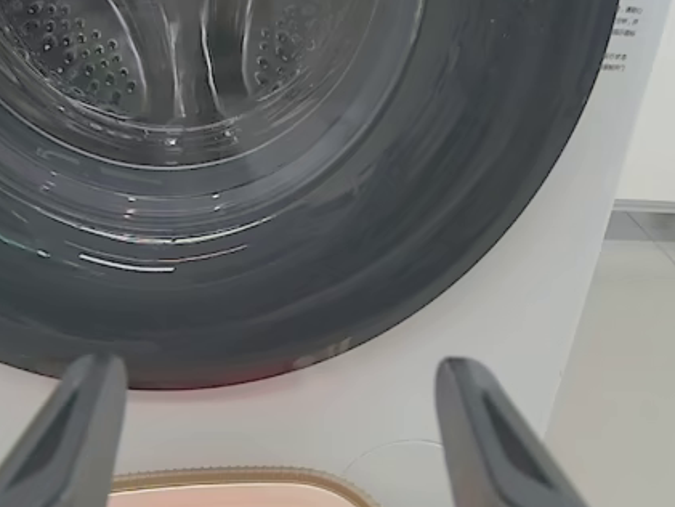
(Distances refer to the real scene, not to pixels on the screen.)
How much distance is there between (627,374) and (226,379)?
0.618 meters

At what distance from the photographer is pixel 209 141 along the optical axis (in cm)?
48.3

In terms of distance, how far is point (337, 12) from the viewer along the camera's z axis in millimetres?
454

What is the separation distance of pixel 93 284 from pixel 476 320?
25.3cm

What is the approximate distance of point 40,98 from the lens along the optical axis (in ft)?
1.523

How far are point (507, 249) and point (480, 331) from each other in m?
0.064

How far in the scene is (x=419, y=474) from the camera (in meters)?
0.602

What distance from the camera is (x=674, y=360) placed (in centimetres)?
98.2

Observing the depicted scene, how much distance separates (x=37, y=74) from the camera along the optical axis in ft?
1.514

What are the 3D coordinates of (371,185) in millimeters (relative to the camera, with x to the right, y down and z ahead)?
(19, -38, 460)

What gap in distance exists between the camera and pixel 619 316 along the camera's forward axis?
1065 mm

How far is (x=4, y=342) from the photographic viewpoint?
45.3cm

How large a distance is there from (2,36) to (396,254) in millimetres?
260

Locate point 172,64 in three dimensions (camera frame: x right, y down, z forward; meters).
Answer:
(-0.098, -0.111, 0.470)

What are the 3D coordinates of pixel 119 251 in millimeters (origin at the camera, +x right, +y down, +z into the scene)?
(-129, -1, 462)

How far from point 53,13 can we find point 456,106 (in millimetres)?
234

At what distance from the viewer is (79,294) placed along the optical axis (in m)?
0.453

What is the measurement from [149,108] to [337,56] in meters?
0.117
